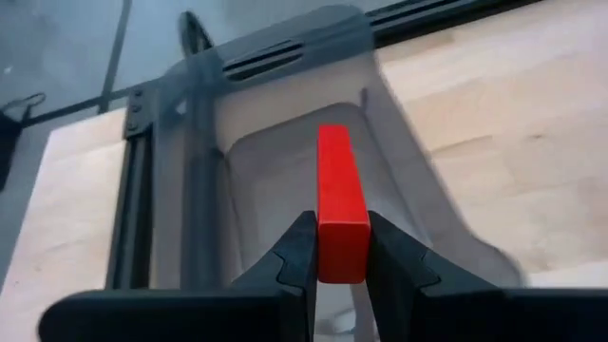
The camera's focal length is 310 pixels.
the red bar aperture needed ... 1.4cm
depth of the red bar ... 9.0cm
